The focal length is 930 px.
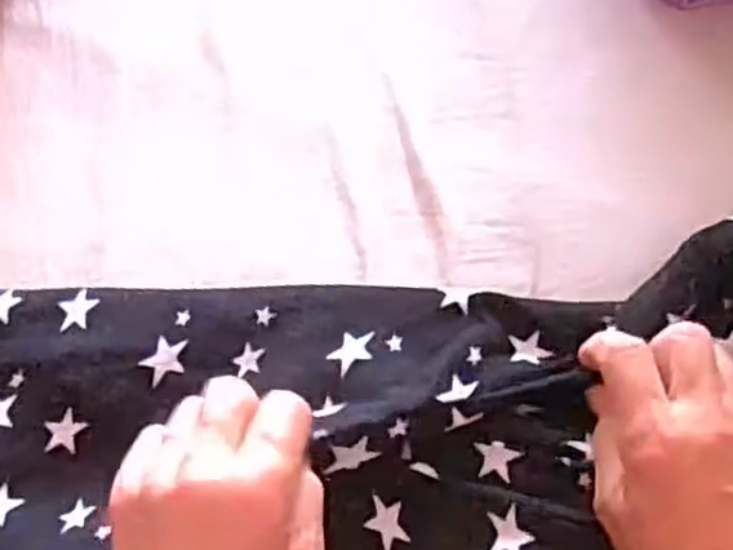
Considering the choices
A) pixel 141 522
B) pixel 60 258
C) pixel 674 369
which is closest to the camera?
pixel 141 522

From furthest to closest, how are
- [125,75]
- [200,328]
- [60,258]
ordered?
[125,75]
[60,258]
[200,328]

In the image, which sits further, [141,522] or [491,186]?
[491,186]

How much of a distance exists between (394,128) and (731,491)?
276 mm

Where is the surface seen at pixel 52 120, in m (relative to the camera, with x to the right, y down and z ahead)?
(-0.195, -0.096, 0.573)

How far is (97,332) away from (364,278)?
5.68 inches

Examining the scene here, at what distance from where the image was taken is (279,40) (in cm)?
59.3

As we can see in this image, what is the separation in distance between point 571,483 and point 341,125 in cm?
24.9

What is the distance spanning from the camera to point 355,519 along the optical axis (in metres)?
0.43

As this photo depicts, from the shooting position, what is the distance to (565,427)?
446 millimetres

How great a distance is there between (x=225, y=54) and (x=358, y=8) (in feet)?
0.30

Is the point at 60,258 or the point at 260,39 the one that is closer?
the point at 60,258

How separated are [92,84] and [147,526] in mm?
330

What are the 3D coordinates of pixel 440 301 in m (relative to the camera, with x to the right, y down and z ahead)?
(0.038, 0.014, 0.478)

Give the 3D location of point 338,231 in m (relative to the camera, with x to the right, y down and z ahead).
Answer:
(-0.016, -0.024, 0.520)

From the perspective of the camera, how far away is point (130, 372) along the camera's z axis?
1.535ft

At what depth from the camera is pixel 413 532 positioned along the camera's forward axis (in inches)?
16.88

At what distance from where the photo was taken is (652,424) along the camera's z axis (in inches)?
15.56

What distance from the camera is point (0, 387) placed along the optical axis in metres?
0.47

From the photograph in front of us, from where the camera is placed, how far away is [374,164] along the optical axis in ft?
1.77

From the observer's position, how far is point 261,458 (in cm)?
35.5

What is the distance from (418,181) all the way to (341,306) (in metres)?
0.10

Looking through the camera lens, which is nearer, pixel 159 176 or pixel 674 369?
pixel 674 369
